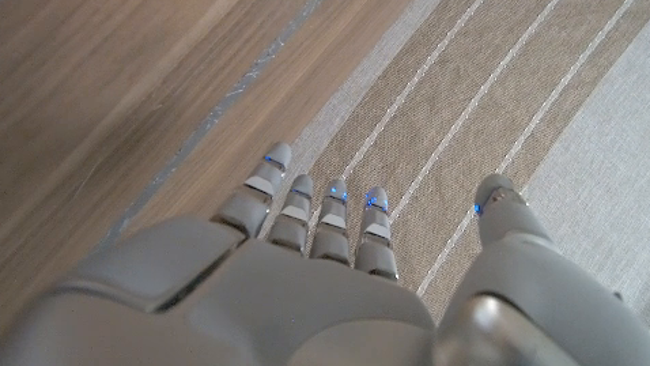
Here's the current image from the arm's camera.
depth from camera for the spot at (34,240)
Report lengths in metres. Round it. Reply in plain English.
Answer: Maybe 0.19 metres.
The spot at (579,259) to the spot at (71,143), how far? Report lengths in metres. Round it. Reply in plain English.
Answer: Roughly 0.65 metres in a straight line.
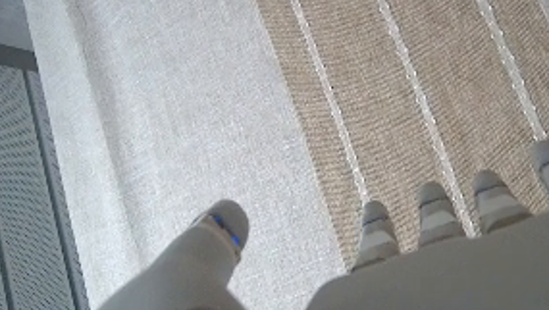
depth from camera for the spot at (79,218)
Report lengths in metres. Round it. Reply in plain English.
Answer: Maybe 0.73 metres.
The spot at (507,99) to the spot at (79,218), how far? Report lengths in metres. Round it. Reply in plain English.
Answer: Roughly 0.65 metres in a straight line.
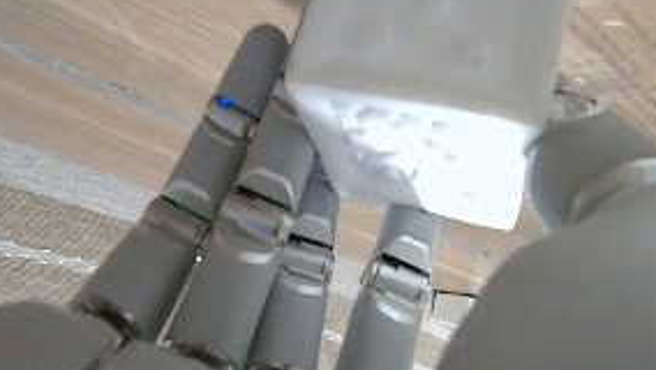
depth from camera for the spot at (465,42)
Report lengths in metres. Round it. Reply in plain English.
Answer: Maybe 0.10 metres.
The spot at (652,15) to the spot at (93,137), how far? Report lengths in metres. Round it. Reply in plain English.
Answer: Roughly 0.37 metres in a straight line.
